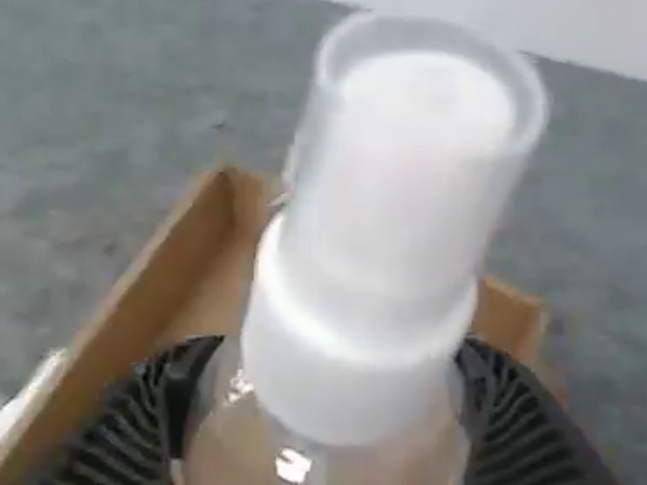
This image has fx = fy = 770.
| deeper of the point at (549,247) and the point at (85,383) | the point at (549,247) |
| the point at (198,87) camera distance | 42.5 cm |
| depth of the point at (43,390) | 27.2 cm |
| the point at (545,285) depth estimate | 38.2 cm |
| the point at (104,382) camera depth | 31.3 cm |
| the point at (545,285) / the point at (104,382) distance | 21.2 cm |
